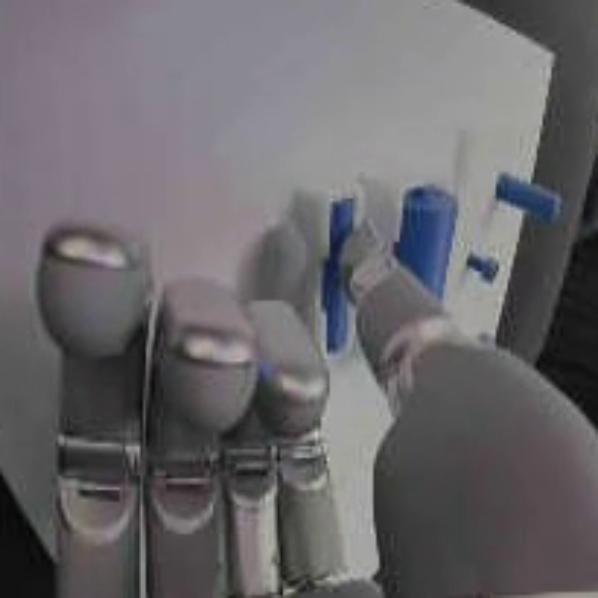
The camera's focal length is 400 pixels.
Tell me the distance from the viewpoint to the point at column 453, row 211.
(A) 152 mm
(B) 85 mm
(C) 273 mm
(D) 47 mm
-> A
The blue cylinder at column 427, row 228 or the point at column 231, row 39, farther from camera?
(A) the blue cylinder at column 427, row 228
(B) the point at column 231, row 39
-> A
The point at column 345, row 16 — depth?
(A) 189 mm
(B) 126 mm
(C) 84 mm
-> B
how far away is the point at column 511, row 56 from the camera in this shot
(A) 216 mm
(B) 49 mm
(C) 103 mm
(D) 453 mm
-> A
